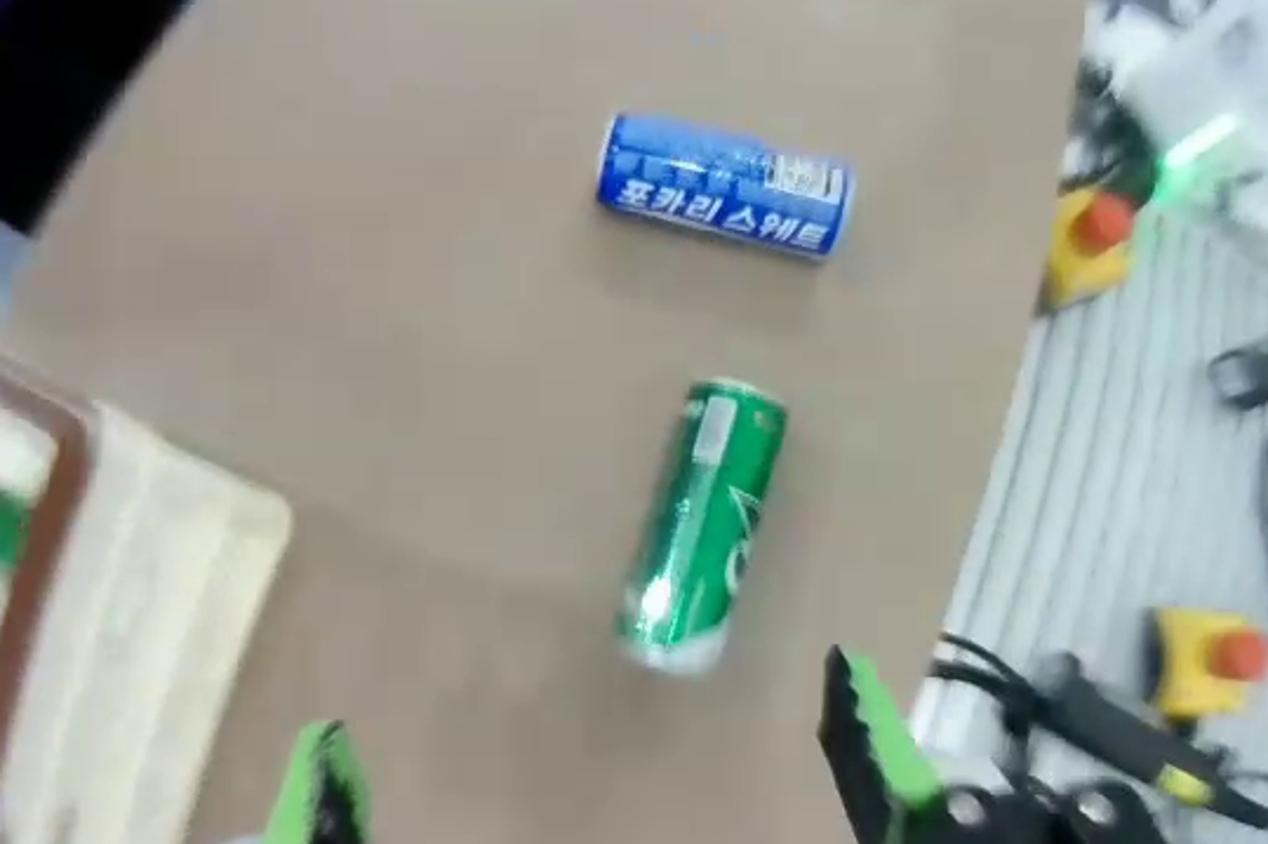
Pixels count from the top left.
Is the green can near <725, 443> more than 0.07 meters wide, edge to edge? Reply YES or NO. NO.
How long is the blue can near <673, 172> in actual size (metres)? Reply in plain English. Estimated 0.131 meters.
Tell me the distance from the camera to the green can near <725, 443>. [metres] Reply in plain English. Roughly 0.394 meters from the viewpoint.
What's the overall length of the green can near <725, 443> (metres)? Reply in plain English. Looks like 0.140 meters.
